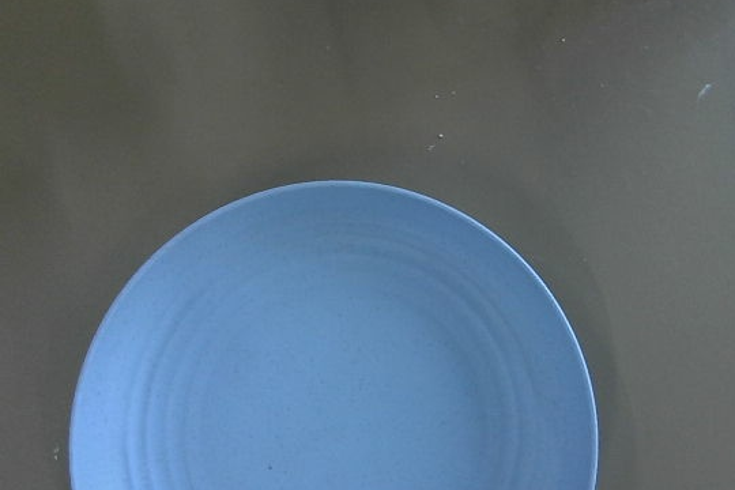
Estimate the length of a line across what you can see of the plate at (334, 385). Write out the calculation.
Physical size ≈ 22.0 cm
Edges: (79, 380), (588, 380)
Size in the image = 588 − 79 = 509 px
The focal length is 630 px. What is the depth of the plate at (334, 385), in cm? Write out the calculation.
Depth = focal length × physical size ÷ size in the image = 630 × 22.0 ÷ 509 = 27.2 cm
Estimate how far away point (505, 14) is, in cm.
31.4
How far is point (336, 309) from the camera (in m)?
0.301
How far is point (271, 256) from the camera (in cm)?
29.6
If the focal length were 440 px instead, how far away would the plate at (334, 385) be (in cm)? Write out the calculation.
Depth = focal length × physical size ÷ size in the image = 440 × 22.0 ÷ 509 = 19.0 cm
